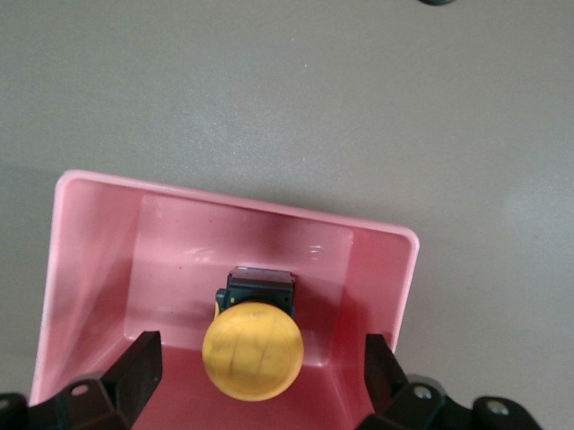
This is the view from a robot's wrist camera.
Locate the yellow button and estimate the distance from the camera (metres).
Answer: (252,349), 0.129 m
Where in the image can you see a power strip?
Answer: The camera can't see the power strip from here.
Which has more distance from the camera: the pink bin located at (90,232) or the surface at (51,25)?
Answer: the surface at (51,25)
